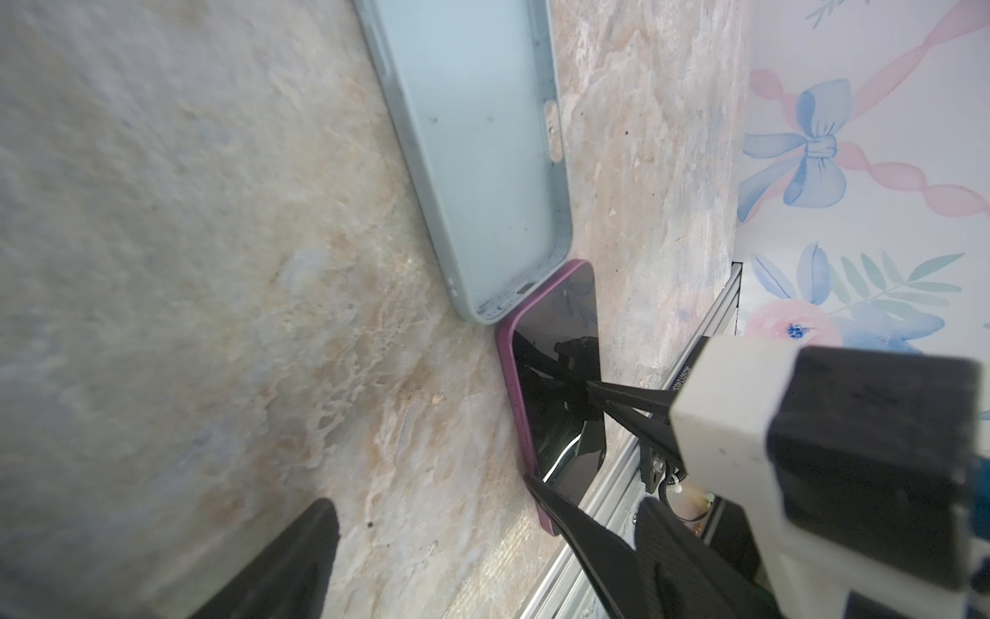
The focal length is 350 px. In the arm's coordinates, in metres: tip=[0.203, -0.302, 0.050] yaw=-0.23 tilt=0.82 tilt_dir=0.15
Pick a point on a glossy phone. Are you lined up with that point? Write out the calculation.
Glossy phone: pixel (548, 334)
Going straight down, the gripper lands at: (399, 453)
Offset right in the picture ≈ 0.079 m
Offset up in the picture ≈ 0.029 m
Picture right, in the arm's axes = (cos(yaw), sin(yaw)) = (cos(-0.23), sin(-0.23)) = (0.974, -0.228)
Picture up, in the arm's axes = (-sin(yaw), cos(yaw)) = (0.228, 0.974)
Move = offset right * picture right + offset up * picture up = 0.079 * (0.974, -0.228) + 0.029 * (0.228, 0.974) = (0.084, 0.010) m
New position = tip + move = (0.203, -0.302) + (0.084, 0.010) = (0.287, -0.292) m
Distance to move = sqrt(0.084^2 + 0.010^2) = 0.085 m
Lined up (within 0.02 m)? 0.085 >= 0.02, so no
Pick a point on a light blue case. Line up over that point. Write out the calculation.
Light blue case: pixel (462, 56)
Going straight down, the gripper lands at: (399, 453)
Offset right in the picture ≈ 0.029 m
Offset up in the picture ≈ 0.127 m
Picture right, in the arm's axes = (cos(yaw), sin(yaw)) = (cos(-0.23), sin(-0.23)) = (0.974, -0.228)
Picture up, in the arm's axes = (-sin(yaw), cos(yaw)) = (0.228, 0.974)
Move = offset right * picture right + offset up * picture up = 0.029 * (0.974, -0.228) + 0.127 * (0.228, 0.974) = (0.057, 0.117) m
New position = tip + move = (0.203, -0.302) + (0.057, 0.117) = (0.260, -0.185) m
Distance to move = sqrt(0.057^2 + 0.117^2) = 0.130 m
Lined up to begin with (within 0.02 m)? 0.130 >= 0.02, so no
